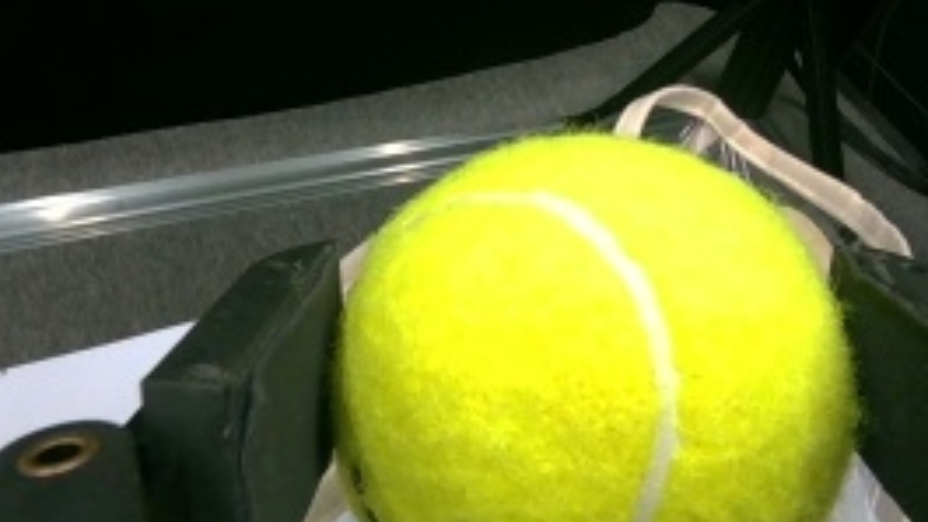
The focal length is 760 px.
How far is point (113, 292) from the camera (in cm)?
114.5
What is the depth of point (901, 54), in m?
1.47
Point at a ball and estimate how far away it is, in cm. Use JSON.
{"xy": [593, 390], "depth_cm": 7.4}
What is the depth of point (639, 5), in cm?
149.7
